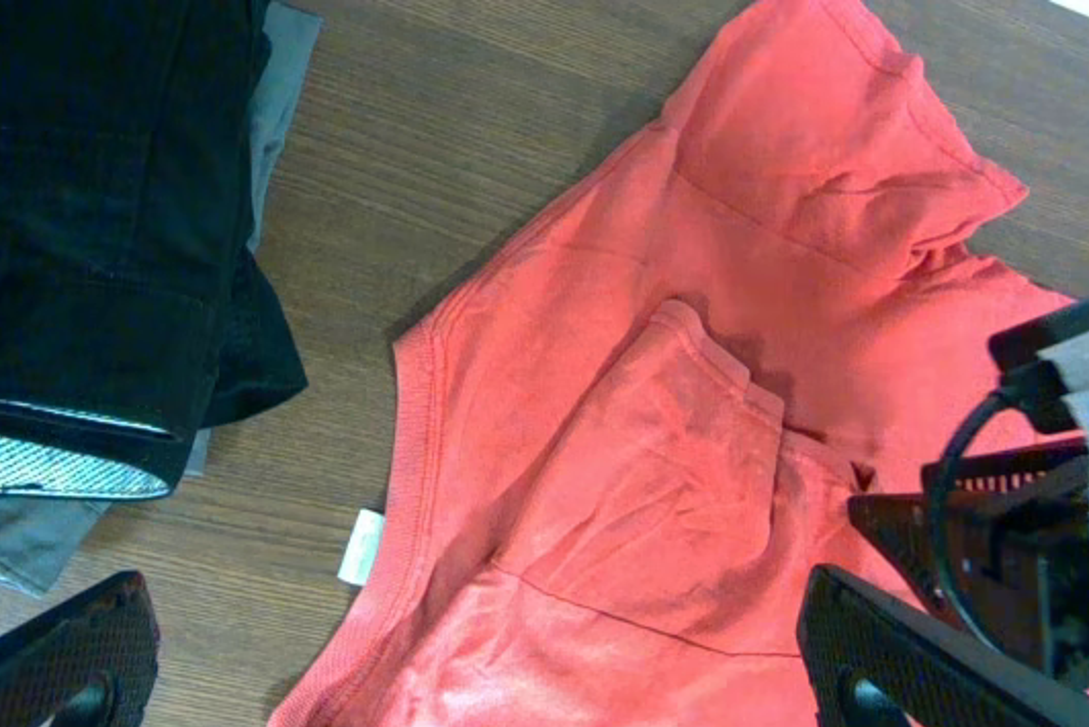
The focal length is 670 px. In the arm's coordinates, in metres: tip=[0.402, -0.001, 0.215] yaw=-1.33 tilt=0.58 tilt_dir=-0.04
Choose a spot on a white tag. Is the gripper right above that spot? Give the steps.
White tag: pixel (361, 547)
Spot straight below the gripper: (396, 486)
Gap right in the picture ≈ -0.015 m
Gap up in the picture ≈ -0.029 m
Picture right, in the arm's axes = (cos(yaw), sin(yaw)) = (cos(-1.33), sin(-1.33)) = (0.238, -0.971)
Picture up, in the arm's axes = (-sin(yaw), cos(yaw)) = (0.971, 0.238)
Move = gap right × picture right + gap up × picture up = -0.015 × (0.238, -0.971) + (-0.029) × (0.971, 0.238) = (-0.032, 0.008) m
New position = tip + move = (0.402, -0.001) + (-0.032, 0.008) = (0.370, 0.007) m
Distance to move = √((-0.032)² + 0.008²) = 0.033 m
Lined up (within 0.02 m)? 0.033 ≥ 0.02, so no
